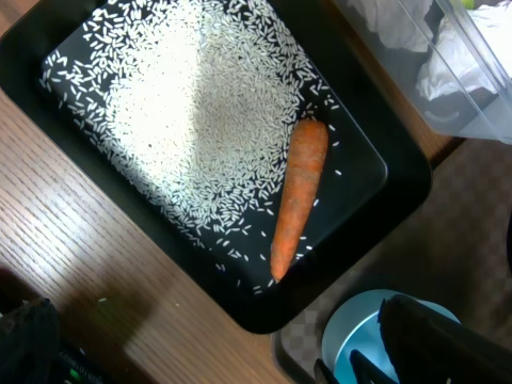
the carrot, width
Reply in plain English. About 2.3 cm, judging by the image.
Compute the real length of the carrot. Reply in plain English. Probably 11.9 cm.
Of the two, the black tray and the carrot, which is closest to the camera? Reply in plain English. The nearer one is the carrot.
